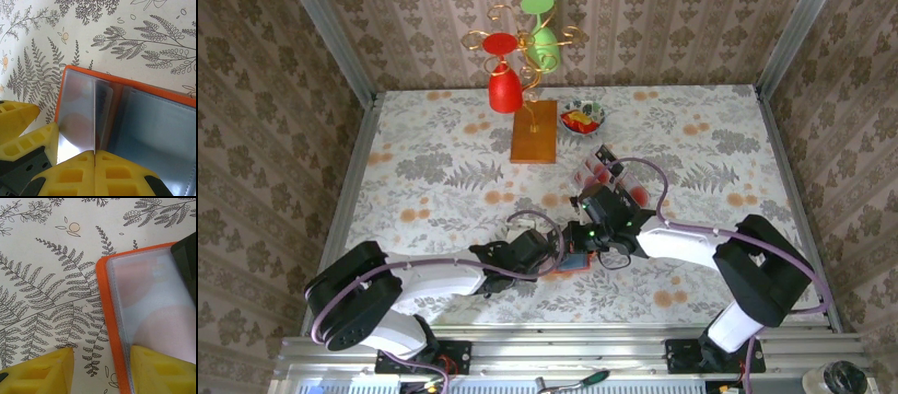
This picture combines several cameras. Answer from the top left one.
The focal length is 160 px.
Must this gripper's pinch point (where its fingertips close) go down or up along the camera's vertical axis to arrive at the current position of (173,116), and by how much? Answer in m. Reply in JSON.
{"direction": "up", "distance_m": 0.024}

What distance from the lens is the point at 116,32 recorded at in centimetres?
13.2

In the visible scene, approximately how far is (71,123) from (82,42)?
7.9 centimetres

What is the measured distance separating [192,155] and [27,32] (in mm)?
213

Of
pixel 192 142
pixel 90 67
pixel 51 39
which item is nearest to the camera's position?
pixel 192 142

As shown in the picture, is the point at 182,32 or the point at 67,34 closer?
the point at 182,32

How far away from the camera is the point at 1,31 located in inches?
9.16

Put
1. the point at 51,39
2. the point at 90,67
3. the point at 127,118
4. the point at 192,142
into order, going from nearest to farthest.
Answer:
the point at 192,142 < the point at 127,118 < the point at 90,67 < the point at 51,39

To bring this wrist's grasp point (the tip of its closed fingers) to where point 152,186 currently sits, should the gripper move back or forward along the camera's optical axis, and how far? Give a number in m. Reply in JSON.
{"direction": "back", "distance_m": 0.036}

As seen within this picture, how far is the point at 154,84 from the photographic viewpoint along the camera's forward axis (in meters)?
0.12

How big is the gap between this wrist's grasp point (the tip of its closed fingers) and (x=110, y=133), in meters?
0.04

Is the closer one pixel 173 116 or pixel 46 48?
pixel 173 116

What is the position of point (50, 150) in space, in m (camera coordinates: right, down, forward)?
(-0.040, 0.044, 0.132)

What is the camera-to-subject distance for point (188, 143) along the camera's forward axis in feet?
0.33

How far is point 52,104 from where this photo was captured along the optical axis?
180 mm

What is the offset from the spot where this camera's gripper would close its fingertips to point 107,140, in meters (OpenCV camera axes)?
(0.010, 0.001, 0.044)

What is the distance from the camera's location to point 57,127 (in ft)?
0.52

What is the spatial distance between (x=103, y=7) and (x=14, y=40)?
0.14 m

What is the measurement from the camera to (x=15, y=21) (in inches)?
8.32

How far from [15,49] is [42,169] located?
167 millimetres

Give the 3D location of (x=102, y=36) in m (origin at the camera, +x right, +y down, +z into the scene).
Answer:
(0.004, -0.054, 0.139)

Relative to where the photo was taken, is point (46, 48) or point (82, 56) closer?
point (82, 56)

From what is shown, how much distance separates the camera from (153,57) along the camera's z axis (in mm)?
117

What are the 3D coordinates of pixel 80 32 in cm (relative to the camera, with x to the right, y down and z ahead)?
(-1.7, -6.3, 15.2)

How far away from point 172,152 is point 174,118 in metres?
0.02

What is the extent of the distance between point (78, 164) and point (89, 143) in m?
0.07

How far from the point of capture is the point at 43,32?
0.594 ft
